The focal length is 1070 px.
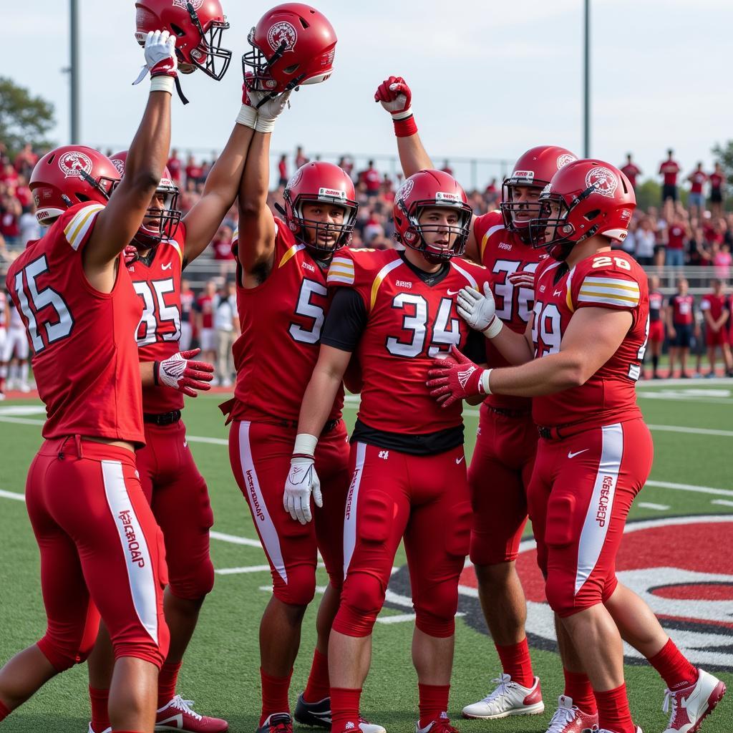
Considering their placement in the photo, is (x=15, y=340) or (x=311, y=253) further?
(x=15, y=340)

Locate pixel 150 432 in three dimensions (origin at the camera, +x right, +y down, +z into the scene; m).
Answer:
(-0.89, 0.27, 4.43)

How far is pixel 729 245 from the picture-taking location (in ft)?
93.7

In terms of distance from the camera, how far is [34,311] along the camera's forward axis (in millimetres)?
3594

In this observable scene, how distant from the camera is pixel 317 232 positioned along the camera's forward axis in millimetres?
4551

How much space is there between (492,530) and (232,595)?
192 centimetres

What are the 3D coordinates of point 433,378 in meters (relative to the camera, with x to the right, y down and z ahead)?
(0.27, 0.05, 4.28)

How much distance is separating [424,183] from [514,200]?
69 cm

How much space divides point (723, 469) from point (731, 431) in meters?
2.85

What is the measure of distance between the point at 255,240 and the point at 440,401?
991 millimetres

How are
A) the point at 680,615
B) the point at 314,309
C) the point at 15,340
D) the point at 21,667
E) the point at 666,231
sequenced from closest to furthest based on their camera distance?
the point at 21,667 < the point at 314,309 < the point at 680,615 < the point at 15,340 < the point at 666,231

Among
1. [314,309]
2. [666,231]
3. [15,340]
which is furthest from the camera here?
[666,231]

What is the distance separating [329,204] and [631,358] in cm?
141

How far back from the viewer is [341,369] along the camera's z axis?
4297mm

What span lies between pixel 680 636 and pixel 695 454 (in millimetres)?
6092

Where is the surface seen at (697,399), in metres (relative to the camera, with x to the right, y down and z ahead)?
(5.16, 0.51, 16.72)

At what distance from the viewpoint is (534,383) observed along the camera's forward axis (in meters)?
4.11

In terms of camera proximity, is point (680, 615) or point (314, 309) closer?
point (314, 309)

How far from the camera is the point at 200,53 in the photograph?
4.19 metres

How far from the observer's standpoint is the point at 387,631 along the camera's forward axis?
18.0ft

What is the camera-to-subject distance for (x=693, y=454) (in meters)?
11.2

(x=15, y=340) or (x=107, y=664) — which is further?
(x=15, y=340)

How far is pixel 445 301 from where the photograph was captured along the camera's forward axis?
4.38 meters
